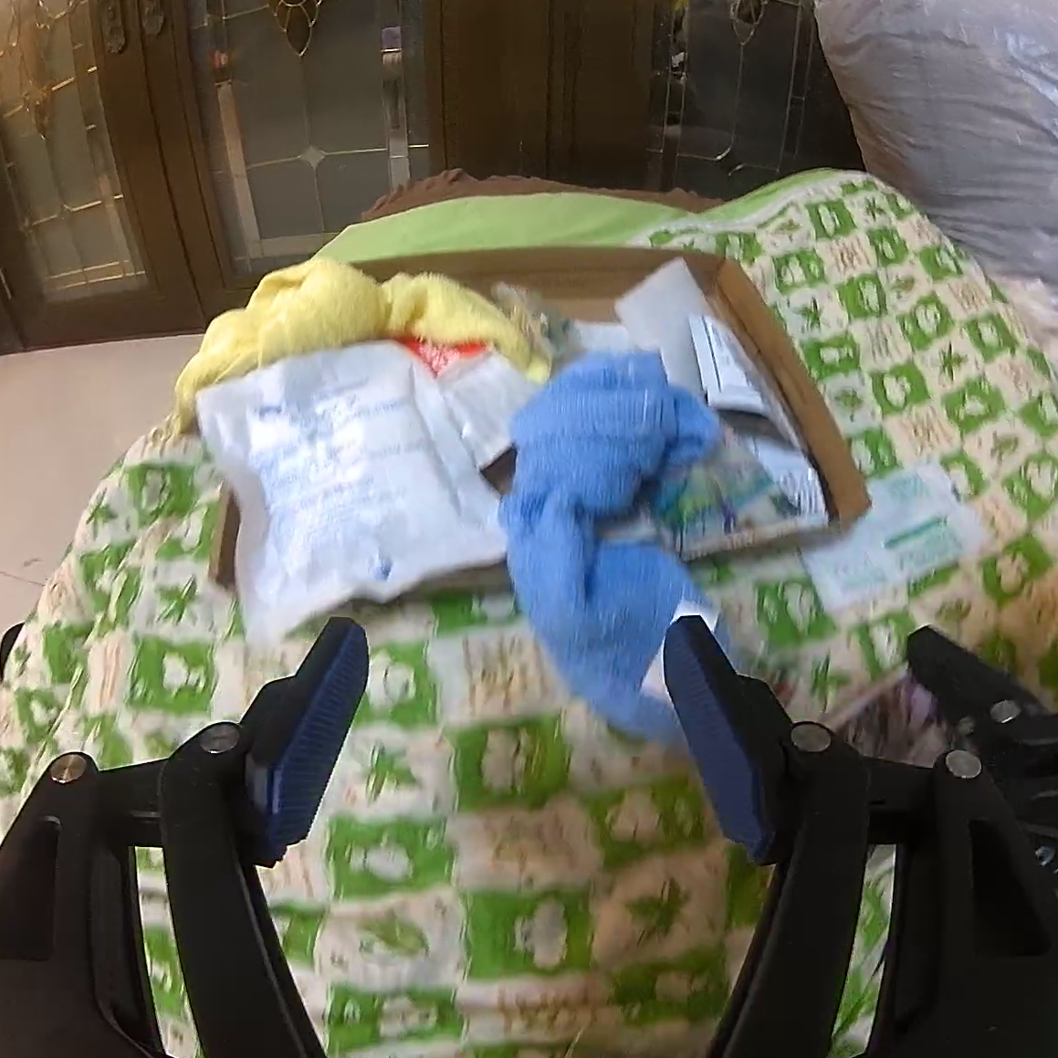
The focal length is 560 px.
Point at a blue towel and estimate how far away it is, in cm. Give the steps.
Location: (611, 422)
Edges: (591, 703), (620, 354)
Span in the image = √((620 − 591)² + (703 − 354)²) = 350 px
Actual span ≈ 12.9 cm
Depth = focal length × actual span / span in the image = 560 × 12.9 / 350 = 20.6 cm
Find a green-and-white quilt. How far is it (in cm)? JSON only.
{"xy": [514, 884], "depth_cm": 14.4}
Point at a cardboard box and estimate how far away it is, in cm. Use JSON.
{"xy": [580, 282], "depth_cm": 32.3}
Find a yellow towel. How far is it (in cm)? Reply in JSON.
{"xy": [306, 307], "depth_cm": 24.0}
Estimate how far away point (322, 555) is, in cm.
19.4
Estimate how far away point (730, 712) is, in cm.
7.9
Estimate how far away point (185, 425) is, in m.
0.247
